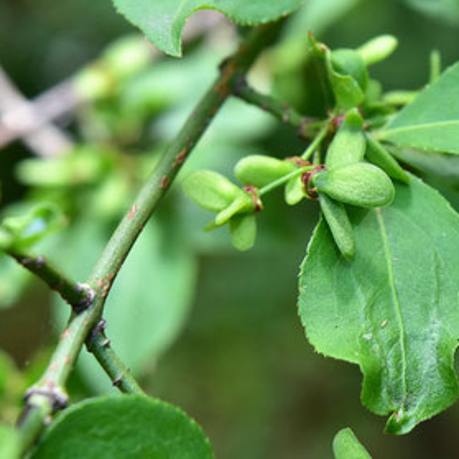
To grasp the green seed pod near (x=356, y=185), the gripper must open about 0.2 in.
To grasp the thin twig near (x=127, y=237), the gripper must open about 0.1 in.
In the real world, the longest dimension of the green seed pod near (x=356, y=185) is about 0.4 in.
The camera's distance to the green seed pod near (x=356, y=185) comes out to 6.5 in.
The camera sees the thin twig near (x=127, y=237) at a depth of 6.8 in.
